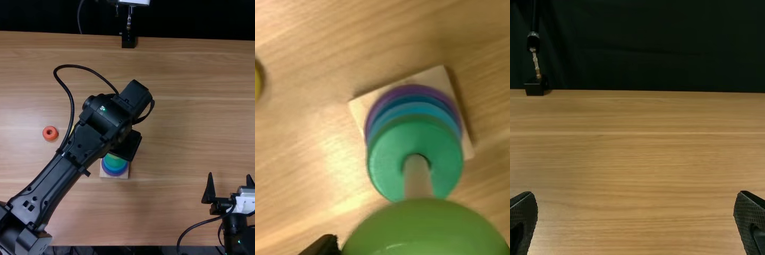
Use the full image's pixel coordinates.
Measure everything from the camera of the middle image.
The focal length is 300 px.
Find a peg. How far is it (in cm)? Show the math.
Position in the image: (418, 177)
Edge pixels: (404, 177), (429, 175)
Size in pixels = √((429 − 404)² + (177 − 175)²) = 25 px
Real size ≈ 1.3 cm
Depth = focal length × real size ÷ size in pixels = 300 × 1.3 ÷ 25 = 15.6 cm
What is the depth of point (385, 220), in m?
0.081
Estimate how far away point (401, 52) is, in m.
0.251
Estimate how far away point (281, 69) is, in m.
0.250
